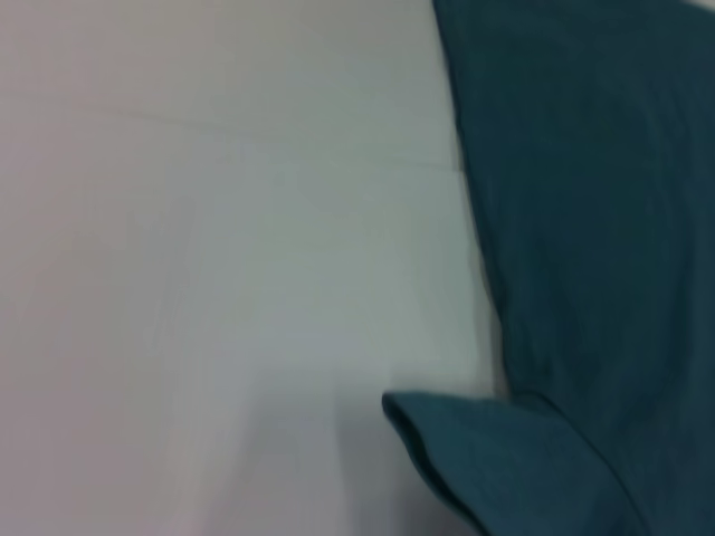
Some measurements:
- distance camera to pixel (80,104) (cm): 34
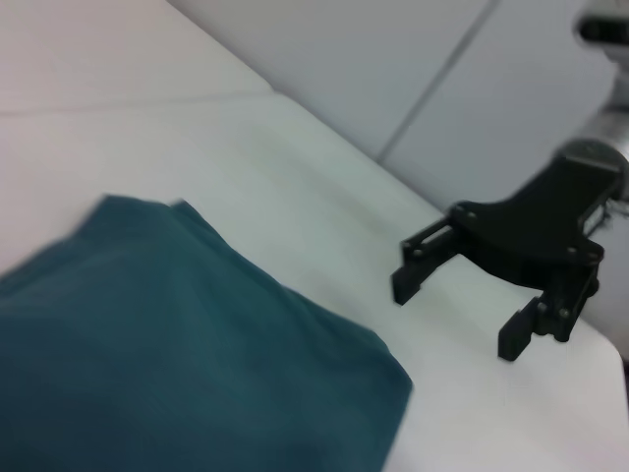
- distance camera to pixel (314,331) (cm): 44
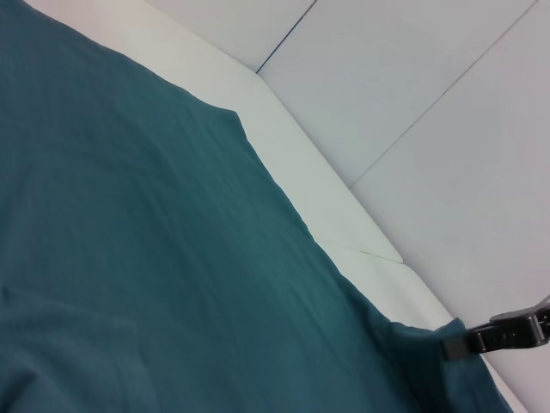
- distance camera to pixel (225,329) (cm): 39
